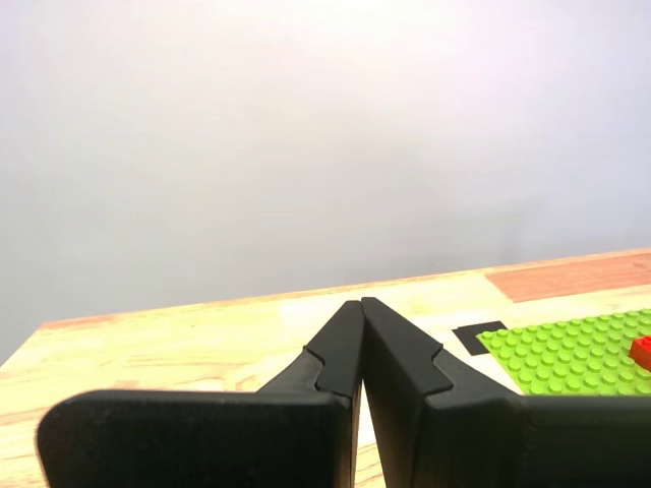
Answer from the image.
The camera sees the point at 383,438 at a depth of 0.082 meters.
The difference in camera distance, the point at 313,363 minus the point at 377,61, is -0.854 meters.
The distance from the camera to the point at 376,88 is 0.942 meters.
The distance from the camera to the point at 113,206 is 0.947 meters.
